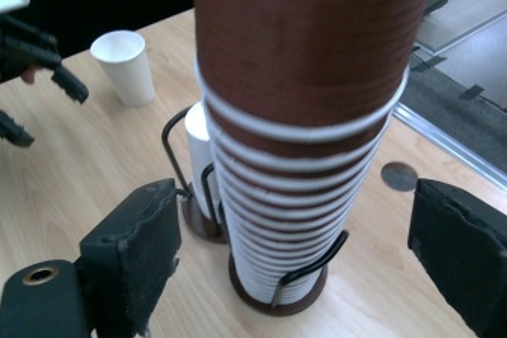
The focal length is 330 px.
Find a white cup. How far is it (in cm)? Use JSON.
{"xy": [118, 47], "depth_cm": 48.7}
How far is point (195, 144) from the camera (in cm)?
29.0
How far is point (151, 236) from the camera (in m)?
0.08
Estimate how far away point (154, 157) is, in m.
0.46
